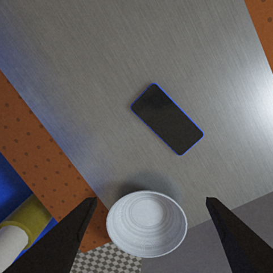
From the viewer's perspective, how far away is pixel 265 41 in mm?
313

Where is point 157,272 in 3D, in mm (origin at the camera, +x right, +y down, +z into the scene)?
(78, 489, 672)

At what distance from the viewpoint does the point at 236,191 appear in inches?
15.77

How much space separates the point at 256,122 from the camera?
0.353m

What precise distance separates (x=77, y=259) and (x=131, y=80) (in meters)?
1.938

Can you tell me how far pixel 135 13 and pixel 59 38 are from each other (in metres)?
0.143

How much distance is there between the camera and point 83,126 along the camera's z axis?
395mm

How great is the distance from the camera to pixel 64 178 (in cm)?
44.0

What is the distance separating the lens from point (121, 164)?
41.1 cm

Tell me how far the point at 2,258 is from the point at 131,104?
398 millimetres

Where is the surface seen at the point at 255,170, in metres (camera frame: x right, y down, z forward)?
(0.255, 0.073, 0.382)

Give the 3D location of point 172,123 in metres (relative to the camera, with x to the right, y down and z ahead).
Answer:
(0.071, -0.026, 0.364)

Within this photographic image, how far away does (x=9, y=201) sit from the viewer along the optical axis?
22.63 inches

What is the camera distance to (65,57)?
36.0 centimetres

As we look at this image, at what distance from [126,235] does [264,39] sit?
489 mm

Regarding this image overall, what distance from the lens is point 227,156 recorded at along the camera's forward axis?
37.9 centimetres

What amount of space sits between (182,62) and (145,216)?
1.136 feet
